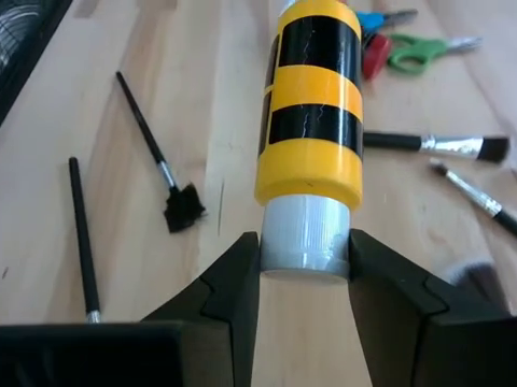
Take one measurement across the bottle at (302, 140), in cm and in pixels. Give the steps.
Physical span ≈ 3.1 cm
Opposite edges: (259, 140), (362, 141)
Apparent span = sqrt((362 - 259)^2 + (141 - 140)^2) = 103 px
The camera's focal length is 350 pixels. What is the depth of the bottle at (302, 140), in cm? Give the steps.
Depth = focal length * physical span / apparent span = 350 * 3.1 / 103 = 10.5 cm
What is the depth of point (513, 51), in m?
0.35
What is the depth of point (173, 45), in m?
0.30
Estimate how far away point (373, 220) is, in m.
0.22
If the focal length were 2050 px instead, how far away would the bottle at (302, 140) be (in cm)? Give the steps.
Depth = focal length * physical span / apparent span = 2050 * 3.1 / 103 = 61.7 cm
